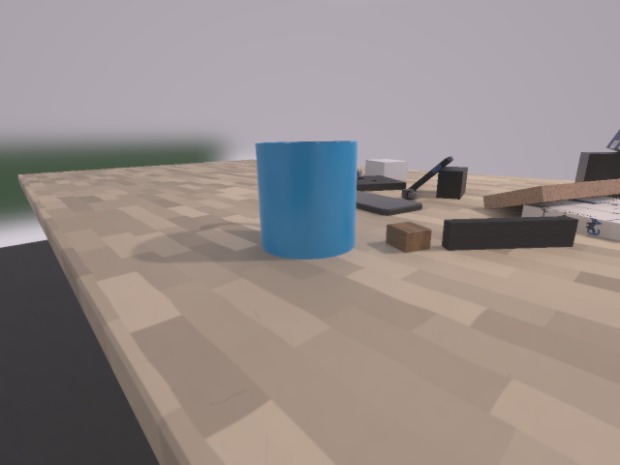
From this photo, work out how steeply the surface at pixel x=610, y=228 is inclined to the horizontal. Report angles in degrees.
89 degrees
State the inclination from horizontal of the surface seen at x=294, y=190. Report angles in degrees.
90 degrees
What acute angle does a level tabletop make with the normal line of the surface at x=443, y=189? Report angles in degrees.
0 degrees
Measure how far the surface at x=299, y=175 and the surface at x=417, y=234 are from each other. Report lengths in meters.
0.108 m
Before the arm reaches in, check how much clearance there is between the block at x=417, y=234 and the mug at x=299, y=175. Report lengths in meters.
0.027 m
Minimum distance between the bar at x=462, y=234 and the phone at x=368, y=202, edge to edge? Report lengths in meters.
0.116 m
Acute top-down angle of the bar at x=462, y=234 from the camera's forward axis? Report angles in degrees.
88 degrees
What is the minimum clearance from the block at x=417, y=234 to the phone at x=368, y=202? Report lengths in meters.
0.096 m
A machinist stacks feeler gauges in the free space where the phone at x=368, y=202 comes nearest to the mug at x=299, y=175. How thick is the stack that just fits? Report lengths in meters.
0.093 m
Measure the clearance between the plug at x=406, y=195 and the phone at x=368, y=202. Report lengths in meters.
0.029 m
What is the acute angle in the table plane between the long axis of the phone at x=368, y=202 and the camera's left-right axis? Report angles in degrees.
58 degrees
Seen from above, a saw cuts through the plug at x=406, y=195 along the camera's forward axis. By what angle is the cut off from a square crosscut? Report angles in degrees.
79 degrees
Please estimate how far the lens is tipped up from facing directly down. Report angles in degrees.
74 degrees
